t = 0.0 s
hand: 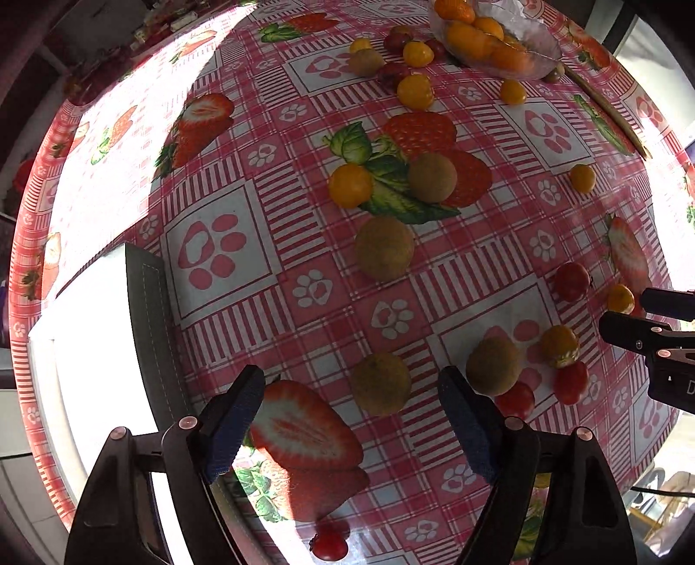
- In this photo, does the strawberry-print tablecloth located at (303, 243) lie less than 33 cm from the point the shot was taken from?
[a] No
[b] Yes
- b
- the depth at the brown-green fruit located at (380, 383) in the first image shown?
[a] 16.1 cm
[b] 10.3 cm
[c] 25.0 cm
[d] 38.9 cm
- b
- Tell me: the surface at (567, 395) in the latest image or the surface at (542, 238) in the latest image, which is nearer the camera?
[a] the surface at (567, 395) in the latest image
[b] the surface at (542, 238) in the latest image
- a
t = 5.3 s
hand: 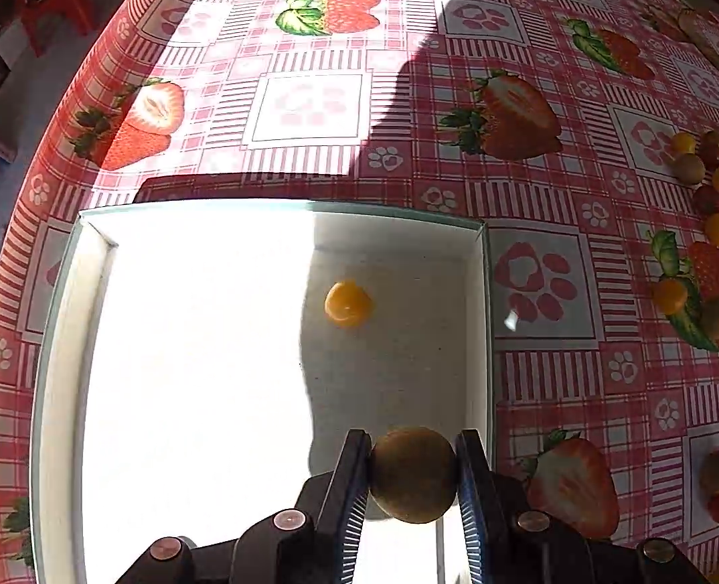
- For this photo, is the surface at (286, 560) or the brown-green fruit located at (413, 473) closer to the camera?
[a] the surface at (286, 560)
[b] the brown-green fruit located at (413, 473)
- a
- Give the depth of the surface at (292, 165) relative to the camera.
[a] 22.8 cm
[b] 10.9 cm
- a
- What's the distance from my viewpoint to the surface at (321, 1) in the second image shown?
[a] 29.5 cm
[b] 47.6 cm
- a
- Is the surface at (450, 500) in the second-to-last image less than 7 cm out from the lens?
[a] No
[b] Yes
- a
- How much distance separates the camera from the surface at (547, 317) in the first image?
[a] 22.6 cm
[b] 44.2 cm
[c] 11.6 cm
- c
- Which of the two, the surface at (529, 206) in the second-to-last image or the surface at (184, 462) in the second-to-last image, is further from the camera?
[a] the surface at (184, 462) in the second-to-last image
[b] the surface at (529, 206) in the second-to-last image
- b
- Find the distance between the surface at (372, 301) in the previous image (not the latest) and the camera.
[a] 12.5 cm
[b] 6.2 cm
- a
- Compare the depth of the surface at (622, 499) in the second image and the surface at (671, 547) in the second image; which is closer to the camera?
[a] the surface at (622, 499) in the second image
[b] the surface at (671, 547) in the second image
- b
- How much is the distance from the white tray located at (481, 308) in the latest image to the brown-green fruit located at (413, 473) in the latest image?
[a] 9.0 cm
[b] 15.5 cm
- a
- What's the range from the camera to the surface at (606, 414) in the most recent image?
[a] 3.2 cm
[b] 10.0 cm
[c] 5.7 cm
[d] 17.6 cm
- d
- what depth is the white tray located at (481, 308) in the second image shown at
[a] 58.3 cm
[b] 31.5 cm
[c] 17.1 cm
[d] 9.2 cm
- c
